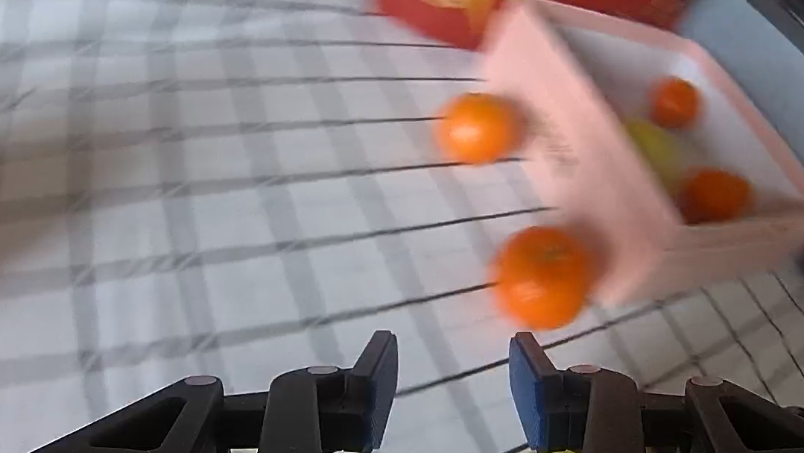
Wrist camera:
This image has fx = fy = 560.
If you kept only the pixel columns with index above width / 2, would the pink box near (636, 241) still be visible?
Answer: yes
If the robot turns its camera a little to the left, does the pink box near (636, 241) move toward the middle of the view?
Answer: no
